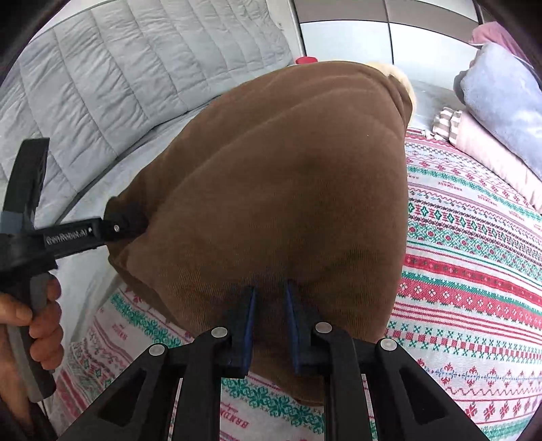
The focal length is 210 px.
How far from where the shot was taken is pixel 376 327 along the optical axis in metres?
0.102

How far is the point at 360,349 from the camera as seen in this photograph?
6.9cm

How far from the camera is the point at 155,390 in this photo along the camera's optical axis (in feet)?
0.151

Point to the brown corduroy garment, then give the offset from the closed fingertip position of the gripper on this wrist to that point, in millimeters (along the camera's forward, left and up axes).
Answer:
(288,189), offset (5, -10, 67)

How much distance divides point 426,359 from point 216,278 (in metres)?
0.175

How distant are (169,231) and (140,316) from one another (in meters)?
0.109

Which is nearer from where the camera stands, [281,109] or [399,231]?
[399,231]

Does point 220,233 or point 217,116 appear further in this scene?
point 217,116

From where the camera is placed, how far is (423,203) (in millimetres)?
204

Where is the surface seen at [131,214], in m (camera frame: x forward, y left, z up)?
(0.174, 0.139, 0.022)

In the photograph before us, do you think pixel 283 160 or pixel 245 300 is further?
pixel 283 160

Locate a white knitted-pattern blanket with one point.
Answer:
(474,271)

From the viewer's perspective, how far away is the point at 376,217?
11.4 centimetres

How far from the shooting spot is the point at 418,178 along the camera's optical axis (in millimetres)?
233

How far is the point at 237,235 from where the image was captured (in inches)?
5.39

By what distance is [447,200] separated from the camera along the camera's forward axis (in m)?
0.197

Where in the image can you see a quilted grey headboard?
(118, 84)

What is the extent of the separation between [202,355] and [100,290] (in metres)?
0.264

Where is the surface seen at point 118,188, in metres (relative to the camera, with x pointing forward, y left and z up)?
(0.375, 0.351, 0.112)

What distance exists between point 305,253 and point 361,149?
0.080 meters
